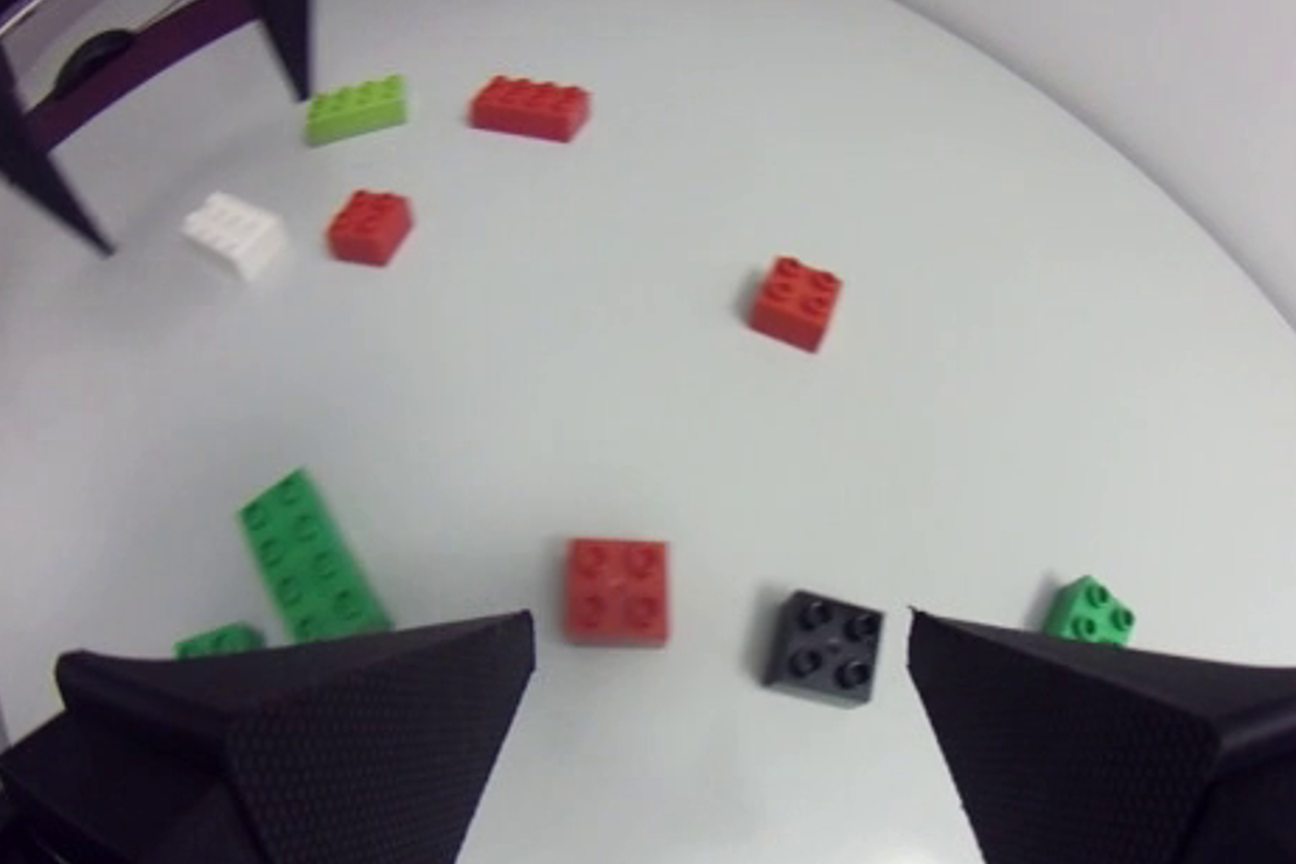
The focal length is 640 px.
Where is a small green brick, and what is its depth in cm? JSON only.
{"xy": [1087, 610], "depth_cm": 21.5}
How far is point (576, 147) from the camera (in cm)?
31.3
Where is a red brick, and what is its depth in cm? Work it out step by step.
Position in the image: (615, 587)
Opposite edges: (615, 540), (615, 646)
Span in the image = 646 - 540 = 106 px
Actual span ≈ 3.3 cm
Depth = focal length * actual span / span in the image = 640 * 3.3 / 106 = 19.9 cm
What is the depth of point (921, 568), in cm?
23.3
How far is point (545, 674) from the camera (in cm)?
19.2
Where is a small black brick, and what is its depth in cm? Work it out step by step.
Position in the image: (834, 646)
Opposite edges: (772, 637), (876, 661)
Span in the image = sqrt((876 - 772)^2 + (661 - 637)^2) = 107 px
Actual span ≈ 3.4 cm
Depth = focal length * actual span / span in the image = 640 * 3.4 / 107 = 20.3 cm
